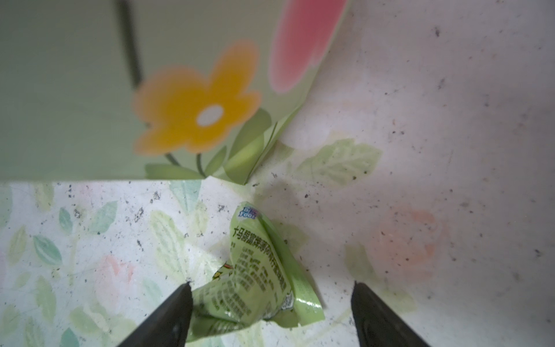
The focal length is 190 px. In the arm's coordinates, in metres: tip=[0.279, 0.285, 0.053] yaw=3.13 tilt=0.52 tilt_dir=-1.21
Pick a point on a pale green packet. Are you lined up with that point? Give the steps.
Pale green packet: at (259, 287)
Spot straight below the gripper: (271, 291)
Offset right in the picture: about -0.005 m
Offset up in the picture: about 0.003 m
Picture right, in the arm's axes = (cos(yaw), sin(yaw)) = (cos(3.13), sin(3.13)) = (-1.000, 0.012)
Picture up, in the arm's axes = (-sin(yaw), cos(yaw)) = (-0.012, -1.000)
Move = offset right * picture right + offset up * picture up = -0.005 * (-1.000, 0.012) + 0.003 * (-0.012, -1.000) = (0.005, -0.003) m
Goal = tip + move = (0.279, 0.285) + (0.005, -0.003) = (0.284, 0.282) m
Length of the move = sqrt(0.005^2 + (-0.003)^2) = 0.006 m
Lined up (within 0.02 m)? 0.006 < 0.02, so yes
